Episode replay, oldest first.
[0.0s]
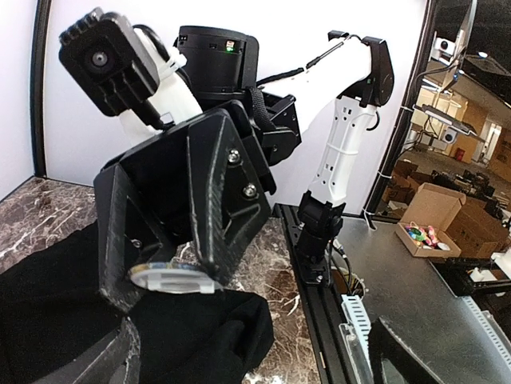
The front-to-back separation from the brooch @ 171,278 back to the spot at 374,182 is 0.657 m.
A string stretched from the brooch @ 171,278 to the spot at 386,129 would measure 0.738 m.
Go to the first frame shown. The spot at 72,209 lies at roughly 0.537 m from the camera.
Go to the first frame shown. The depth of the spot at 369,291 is 0.505 m.
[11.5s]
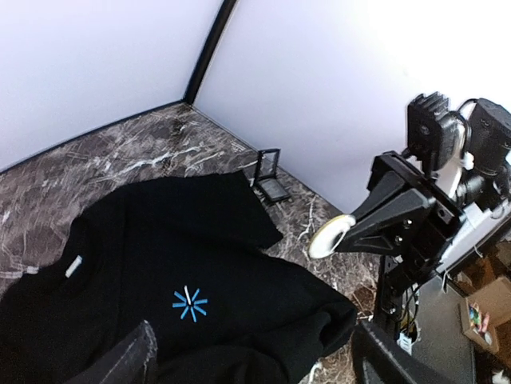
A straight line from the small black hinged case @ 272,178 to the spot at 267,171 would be 0.028 m long.
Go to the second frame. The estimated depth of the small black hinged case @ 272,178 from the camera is 0.668 m.
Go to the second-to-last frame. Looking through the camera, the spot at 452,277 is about 0.580 m away.
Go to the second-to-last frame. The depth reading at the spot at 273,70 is 0.600 m.
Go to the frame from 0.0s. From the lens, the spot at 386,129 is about 0.675 m away.
